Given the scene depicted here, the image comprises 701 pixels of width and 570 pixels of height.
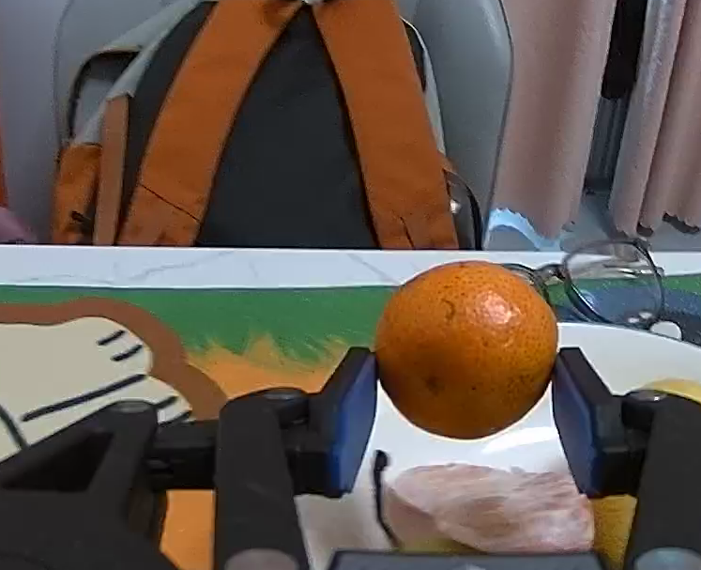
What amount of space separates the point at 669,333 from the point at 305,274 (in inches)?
7.53

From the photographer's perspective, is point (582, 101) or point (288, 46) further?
point (582, 101)

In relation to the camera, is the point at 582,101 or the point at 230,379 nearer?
the point at 230,379

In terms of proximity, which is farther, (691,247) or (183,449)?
(691,247)

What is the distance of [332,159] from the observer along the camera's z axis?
56.7 cm

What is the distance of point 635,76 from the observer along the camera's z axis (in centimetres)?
147.4

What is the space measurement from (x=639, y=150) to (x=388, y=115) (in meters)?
1.150

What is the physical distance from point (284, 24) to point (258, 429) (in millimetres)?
571

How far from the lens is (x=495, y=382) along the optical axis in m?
0.137

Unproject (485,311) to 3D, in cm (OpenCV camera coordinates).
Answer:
(2.7, 0.5, 13.8)

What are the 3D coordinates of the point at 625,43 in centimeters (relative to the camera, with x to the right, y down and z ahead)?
(62.4, -55.0, 144.3)

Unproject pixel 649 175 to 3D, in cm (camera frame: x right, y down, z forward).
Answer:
(72.3, -25.9, 157.0)

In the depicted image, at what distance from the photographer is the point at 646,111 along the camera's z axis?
1451mm

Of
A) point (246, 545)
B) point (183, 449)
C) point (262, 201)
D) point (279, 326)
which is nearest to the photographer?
point (246, 545)

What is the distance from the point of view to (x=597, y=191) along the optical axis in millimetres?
1716

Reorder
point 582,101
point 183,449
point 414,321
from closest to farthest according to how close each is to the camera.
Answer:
point 183,449 < point 414,321 < point 582,101

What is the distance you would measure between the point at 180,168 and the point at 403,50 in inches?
8.47

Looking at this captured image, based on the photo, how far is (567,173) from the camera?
1.546 meters

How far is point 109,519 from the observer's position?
0.072 metres

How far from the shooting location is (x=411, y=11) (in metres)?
0.635

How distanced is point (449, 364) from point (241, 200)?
0.441 meters

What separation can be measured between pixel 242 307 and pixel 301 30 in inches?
13.84

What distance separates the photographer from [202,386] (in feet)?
0.998
